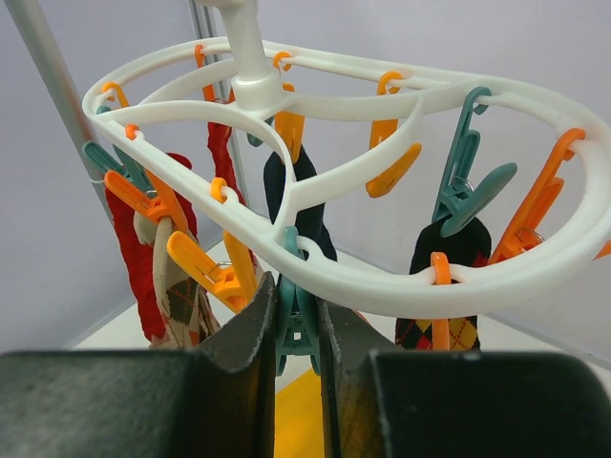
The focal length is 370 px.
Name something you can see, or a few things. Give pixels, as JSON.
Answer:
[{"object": "white hanger", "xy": [401, 281]}]

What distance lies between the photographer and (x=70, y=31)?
0.58m

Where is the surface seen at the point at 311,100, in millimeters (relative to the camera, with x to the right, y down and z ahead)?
(4, -64, 184)

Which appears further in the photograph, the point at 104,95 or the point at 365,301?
the point at 104,95

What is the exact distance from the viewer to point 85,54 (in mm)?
605

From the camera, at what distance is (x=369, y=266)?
0.79m

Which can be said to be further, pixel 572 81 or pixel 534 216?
pixel 572 81

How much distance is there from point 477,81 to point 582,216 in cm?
8.4

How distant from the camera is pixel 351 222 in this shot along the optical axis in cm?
79.1

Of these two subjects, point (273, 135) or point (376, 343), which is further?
point (273, 135)

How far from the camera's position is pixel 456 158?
0.18 metres

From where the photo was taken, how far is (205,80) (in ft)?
0.76

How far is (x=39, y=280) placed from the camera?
673 mm

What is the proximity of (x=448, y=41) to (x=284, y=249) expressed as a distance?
498 millimetres

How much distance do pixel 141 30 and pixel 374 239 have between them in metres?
0.59

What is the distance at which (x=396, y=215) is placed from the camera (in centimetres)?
70.6

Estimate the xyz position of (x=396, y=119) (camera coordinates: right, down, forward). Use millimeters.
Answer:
(43, -51, 173)

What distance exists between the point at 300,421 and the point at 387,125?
0.49 meters
